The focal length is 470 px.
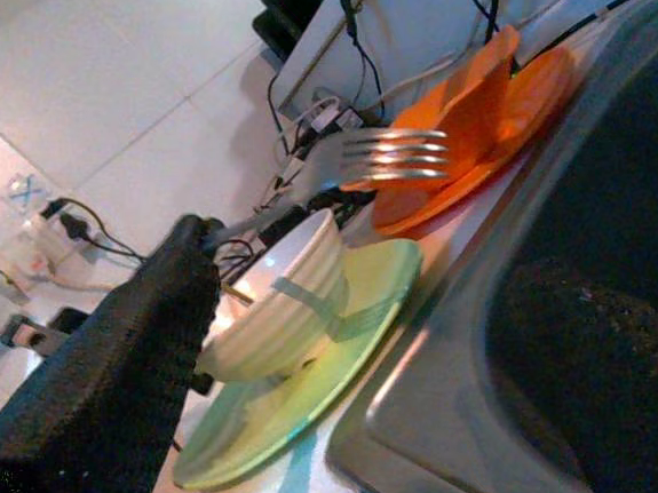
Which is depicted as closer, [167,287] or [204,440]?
[167,287]

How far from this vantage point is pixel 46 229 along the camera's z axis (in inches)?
30.22

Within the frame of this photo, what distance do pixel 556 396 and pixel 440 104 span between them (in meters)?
0.41

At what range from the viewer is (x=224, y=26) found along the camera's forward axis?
901mm

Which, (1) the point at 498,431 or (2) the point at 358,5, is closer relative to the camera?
(1) the point at 498,431

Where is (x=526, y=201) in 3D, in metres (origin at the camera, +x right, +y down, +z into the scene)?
(0.119, -0.027, 0.272)

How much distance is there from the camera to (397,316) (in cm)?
27.2

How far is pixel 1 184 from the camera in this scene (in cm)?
77.2

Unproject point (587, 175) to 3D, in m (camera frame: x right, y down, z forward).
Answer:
(0.159, -0.044, 0.277)

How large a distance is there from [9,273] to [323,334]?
2.285 feet

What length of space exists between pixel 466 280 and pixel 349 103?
0.58 m

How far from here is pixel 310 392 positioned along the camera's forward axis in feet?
0.89

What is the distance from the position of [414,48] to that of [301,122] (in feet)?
0.97

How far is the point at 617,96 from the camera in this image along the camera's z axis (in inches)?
11.61

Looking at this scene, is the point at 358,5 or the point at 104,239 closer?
the point at 358,5

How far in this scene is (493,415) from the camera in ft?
0.55

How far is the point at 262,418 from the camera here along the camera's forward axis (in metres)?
0.30

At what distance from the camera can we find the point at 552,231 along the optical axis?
0.26 meters

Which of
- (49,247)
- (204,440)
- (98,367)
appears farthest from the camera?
(49,247)

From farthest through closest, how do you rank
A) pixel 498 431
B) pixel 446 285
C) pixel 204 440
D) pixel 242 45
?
pixel 242 45, pixel 204 440, pixel 446 285, pixel 498 431

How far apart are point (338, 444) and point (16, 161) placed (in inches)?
31.96

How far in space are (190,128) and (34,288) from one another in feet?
1.26

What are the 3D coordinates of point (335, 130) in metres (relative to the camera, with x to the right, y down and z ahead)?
(0.010, -0.183, 0.720)
